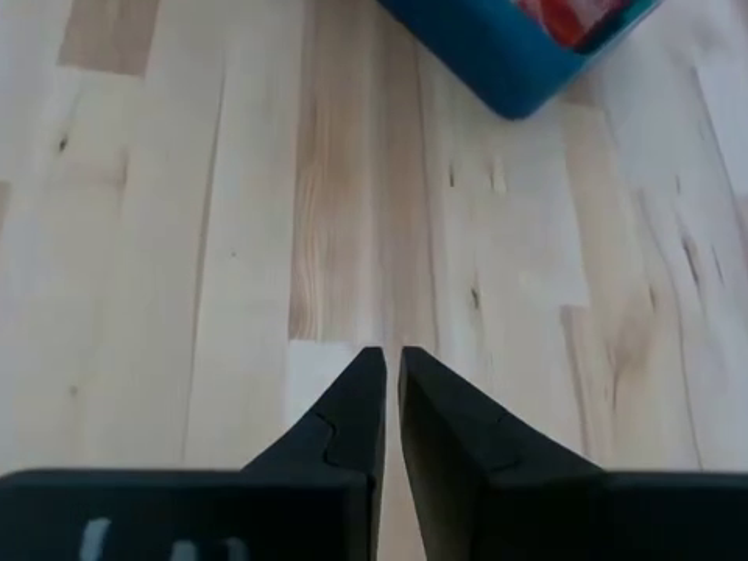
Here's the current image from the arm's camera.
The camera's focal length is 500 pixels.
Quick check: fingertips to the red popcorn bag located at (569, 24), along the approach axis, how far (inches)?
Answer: 8.9 inches
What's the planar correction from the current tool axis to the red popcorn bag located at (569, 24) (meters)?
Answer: right by 0.119 meters, up by 0.095 meters
